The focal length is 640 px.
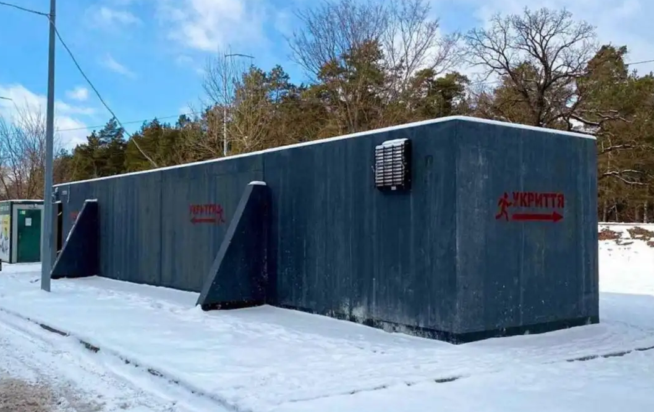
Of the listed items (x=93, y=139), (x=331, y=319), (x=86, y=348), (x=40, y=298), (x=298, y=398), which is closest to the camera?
(x=298, y=398)

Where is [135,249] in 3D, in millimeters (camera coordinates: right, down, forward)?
(-4706, 1064, 15686)

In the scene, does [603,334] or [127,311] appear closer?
[603,334]

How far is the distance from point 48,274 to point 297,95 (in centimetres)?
2169

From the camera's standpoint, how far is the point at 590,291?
9.53 m

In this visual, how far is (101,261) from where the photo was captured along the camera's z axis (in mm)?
17479

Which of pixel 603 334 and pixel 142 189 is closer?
pixel 603 334

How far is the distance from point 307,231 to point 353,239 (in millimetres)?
1193

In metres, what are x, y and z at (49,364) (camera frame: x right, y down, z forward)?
(-3.18, 1.82, 7.27)

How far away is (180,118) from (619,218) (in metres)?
34.6

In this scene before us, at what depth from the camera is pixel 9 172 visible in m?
38.5

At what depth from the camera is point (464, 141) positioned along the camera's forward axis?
811cm

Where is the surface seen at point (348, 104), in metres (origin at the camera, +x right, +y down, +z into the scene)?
(0.90, -4.28, 27.09)

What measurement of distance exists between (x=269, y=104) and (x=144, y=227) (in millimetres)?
17612

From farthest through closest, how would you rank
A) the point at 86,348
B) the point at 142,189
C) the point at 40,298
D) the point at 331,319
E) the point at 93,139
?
1. the point at 93,139
2. the point at 142,189
3. the point at 40,298
4. the point at 331,319
5. the point at 86,348

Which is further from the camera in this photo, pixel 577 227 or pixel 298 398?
pixel 577 227

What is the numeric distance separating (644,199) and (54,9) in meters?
34.8

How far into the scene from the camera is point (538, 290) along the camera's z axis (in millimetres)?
8850

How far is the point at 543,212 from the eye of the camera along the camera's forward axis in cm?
899

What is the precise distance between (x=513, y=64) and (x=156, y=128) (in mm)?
28669

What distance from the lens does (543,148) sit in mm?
9007

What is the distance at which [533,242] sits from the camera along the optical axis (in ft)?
29.0

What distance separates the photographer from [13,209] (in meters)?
22.2
